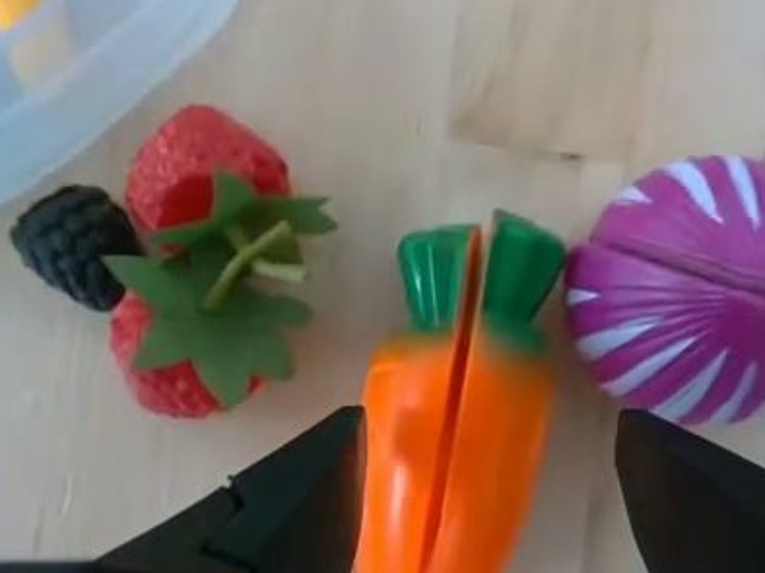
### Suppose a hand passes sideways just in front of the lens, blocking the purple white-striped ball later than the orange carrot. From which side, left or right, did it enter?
left

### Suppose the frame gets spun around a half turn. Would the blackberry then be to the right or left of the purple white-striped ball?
right

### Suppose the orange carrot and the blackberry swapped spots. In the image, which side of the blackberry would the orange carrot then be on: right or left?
left

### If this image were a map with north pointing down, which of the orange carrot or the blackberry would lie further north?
the orange carrot

